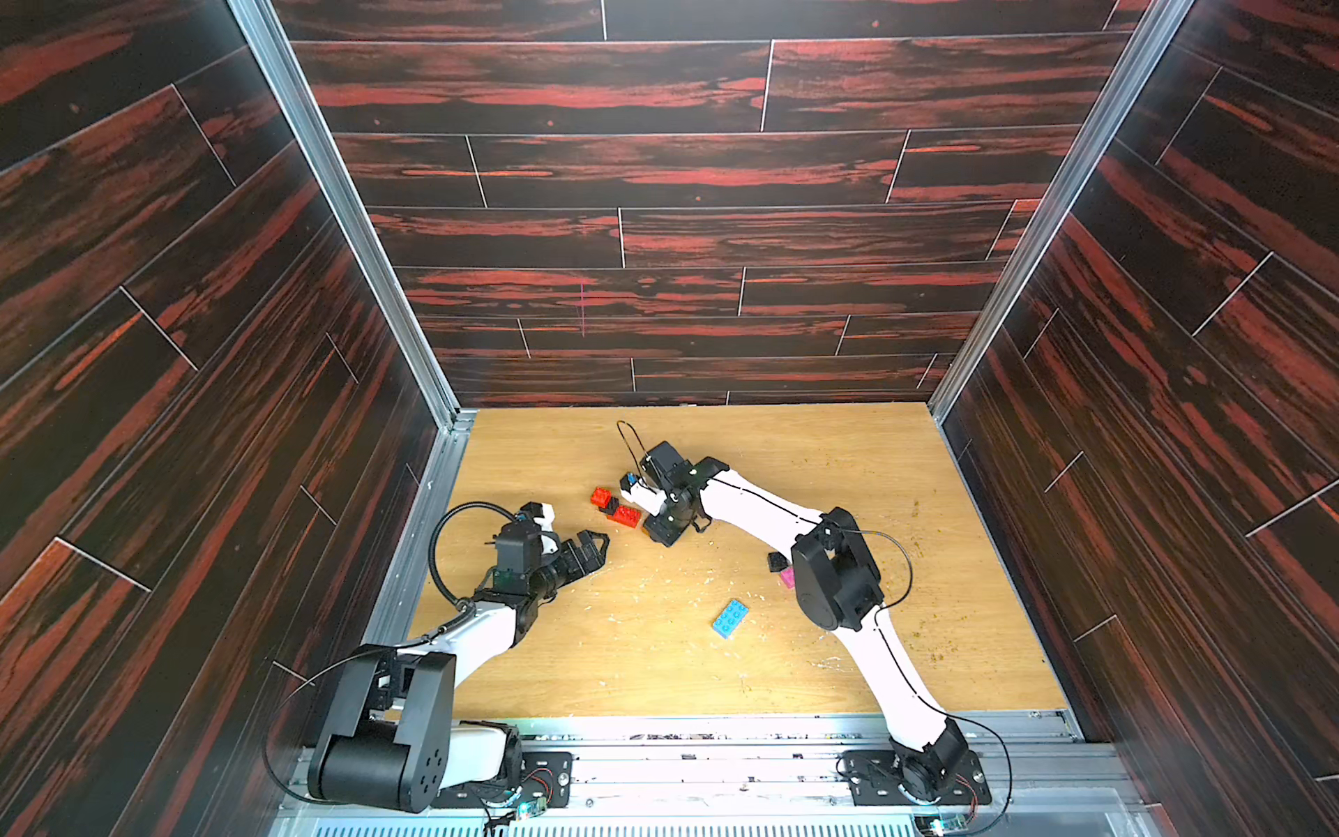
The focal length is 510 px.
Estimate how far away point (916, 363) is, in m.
1.166
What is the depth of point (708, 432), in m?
1.200
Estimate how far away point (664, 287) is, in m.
0.981
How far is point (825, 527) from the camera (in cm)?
63.5
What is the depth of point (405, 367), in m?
1.096
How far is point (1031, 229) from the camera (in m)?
0.897
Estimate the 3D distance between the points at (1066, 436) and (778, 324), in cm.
53.6
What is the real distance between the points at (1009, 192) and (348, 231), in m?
1.122
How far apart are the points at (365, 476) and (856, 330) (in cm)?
100.9
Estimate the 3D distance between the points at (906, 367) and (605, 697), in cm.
94.9
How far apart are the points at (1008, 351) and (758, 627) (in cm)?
72.3
